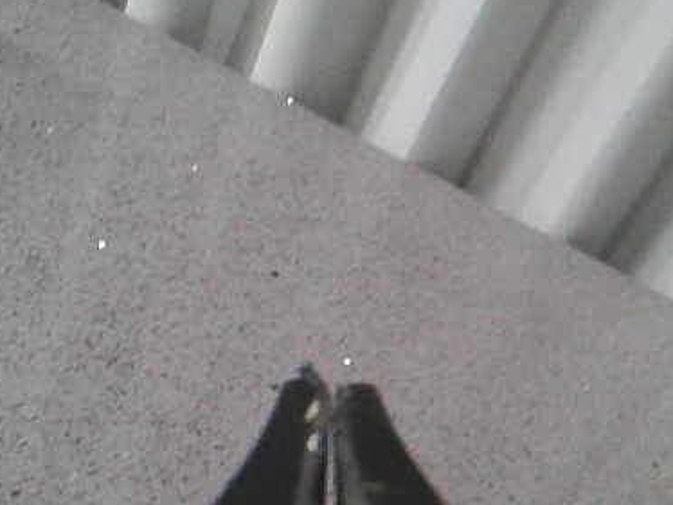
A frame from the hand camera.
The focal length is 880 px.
Looking at this photo, what's the depth of the spot at (506,49)? [centimeters] Format: JSON Answer: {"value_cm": 66}
What's the range from the camera to the spot at (490,128)? [centimeters] Format: JSON Answer: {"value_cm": 71}
How far does the spot at (567,374) lie from the point of view of this shot? [centimeters] Format: JSON Answer: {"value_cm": 57}
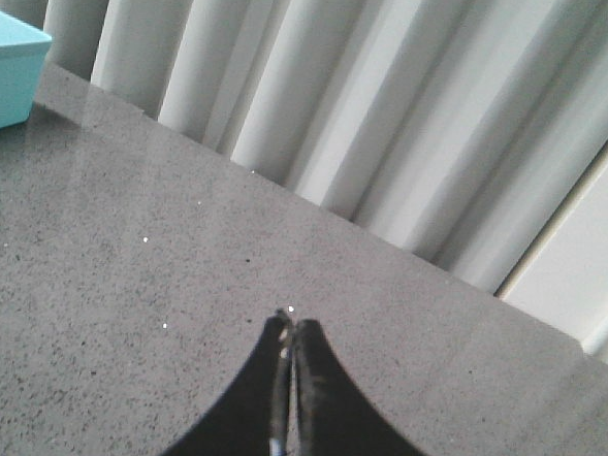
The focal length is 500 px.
Looking at this photo, what's the depth of the spot at (534,385)? [centimeters] Format: JSON Answer: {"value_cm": 54}
What's the range from the camera to the spot at (461,404)? [centimeters] Format: JSON Answer: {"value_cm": 47}
How far does the spot at (277,426) lie from the point of view of this shot? [centimeters] Format: JSON Answer: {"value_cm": 7}
